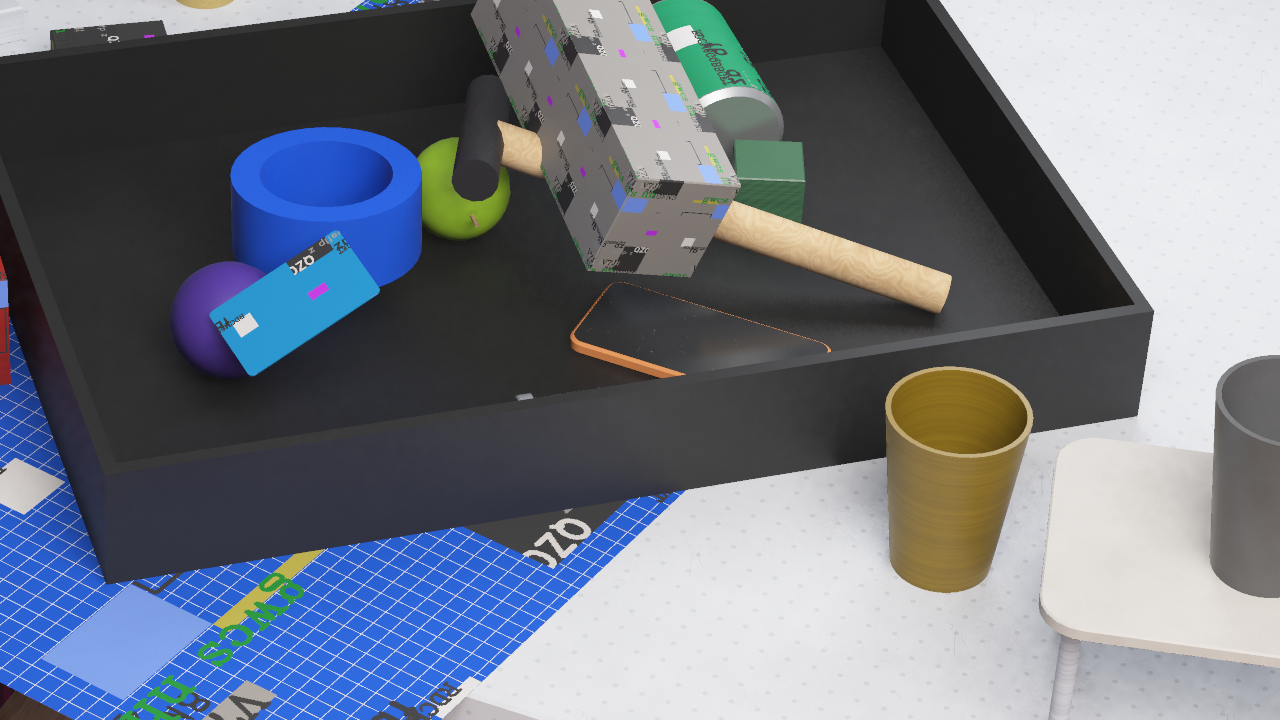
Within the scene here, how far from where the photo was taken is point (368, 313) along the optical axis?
257.6 cm

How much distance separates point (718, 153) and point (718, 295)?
126 mm

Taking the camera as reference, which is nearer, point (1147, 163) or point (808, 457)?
point (808, 457)

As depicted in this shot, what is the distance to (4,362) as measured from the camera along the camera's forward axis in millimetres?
2497

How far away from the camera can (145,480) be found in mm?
2341

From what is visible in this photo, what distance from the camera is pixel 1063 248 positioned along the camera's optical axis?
8.510 ft

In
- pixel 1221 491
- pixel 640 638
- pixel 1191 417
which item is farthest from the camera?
pixel 1191 417

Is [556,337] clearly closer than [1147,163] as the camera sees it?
Yes

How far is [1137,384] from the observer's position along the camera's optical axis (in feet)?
8.306

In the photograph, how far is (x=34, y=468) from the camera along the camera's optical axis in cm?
245.0

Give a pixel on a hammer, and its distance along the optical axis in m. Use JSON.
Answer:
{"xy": [736, 228], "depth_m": 2.575}

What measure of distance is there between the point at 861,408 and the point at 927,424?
6.8cm

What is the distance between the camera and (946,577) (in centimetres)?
240.3

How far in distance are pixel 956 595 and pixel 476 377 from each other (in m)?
0.314

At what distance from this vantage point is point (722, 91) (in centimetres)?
265.1

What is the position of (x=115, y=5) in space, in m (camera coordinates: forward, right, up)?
(2.826, -0.332, 0.225)

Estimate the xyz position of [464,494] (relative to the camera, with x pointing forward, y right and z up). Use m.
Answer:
(2.419, -0.095, -0.073)

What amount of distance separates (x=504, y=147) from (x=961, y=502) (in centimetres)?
37.1

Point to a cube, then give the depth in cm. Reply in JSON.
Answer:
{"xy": [770, 176], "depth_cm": 263.9}
